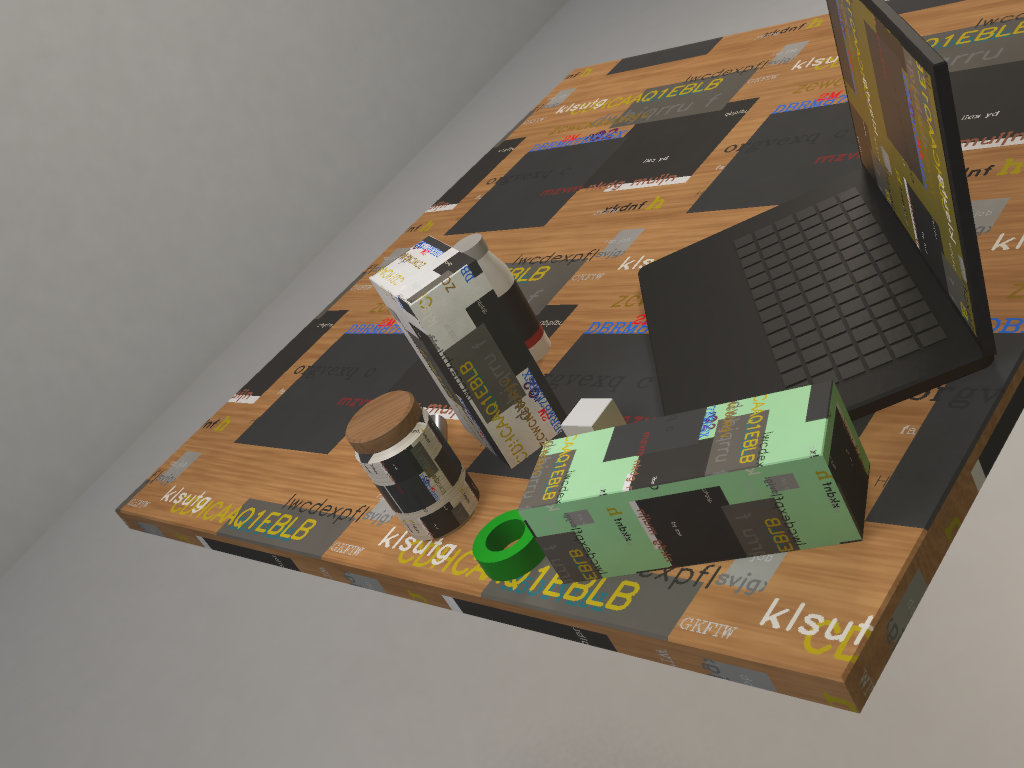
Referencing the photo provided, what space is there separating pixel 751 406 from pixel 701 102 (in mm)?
726

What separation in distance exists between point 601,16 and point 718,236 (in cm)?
380.5

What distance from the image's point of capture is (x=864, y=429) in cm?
80.2

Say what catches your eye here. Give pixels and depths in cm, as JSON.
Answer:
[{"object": "laptop", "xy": [840, 255], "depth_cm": 96.5}, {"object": "jar", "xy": [412, 466], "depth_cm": 89.9}]

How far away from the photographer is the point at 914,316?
33.55 inches

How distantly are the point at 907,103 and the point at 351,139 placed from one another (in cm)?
352.7

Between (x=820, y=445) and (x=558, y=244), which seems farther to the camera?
(x=558, y=244)

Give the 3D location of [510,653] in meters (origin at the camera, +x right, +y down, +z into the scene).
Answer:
(-0.002, 0.437, 1.976)

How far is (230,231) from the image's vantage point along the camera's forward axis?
377.1 centimetres

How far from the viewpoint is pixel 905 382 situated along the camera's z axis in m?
0.80

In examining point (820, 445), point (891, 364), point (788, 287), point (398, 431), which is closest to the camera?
point (820, 445)

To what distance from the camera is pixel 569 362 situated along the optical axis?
1.06 m

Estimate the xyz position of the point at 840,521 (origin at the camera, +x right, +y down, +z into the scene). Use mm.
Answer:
(193, 81, 717)

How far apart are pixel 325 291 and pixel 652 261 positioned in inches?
105.55

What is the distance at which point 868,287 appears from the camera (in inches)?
35.76

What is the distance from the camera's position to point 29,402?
3.26 meters

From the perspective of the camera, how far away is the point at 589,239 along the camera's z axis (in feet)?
4.09

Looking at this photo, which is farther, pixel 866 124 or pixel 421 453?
pixel 866 124
